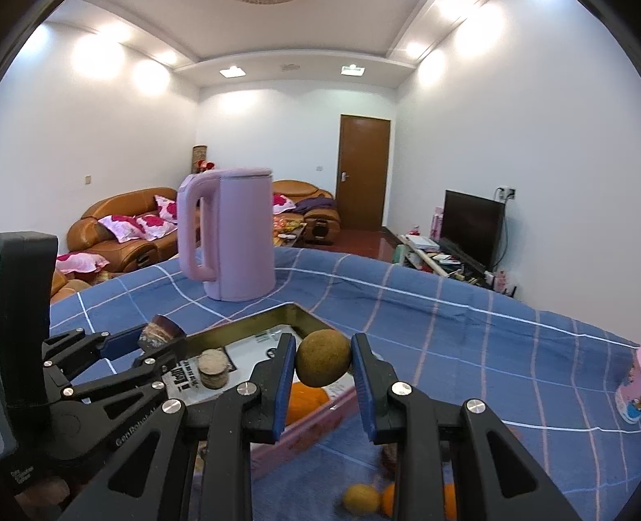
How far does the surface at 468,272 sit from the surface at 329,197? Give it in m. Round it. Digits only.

2.67

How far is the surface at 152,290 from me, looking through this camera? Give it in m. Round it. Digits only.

0.37

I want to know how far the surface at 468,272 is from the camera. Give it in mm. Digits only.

1466

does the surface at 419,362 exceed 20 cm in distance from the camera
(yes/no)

yes

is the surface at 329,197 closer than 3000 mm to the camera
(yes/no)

no

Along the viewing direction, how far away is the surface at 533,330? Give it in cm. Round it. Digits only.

27

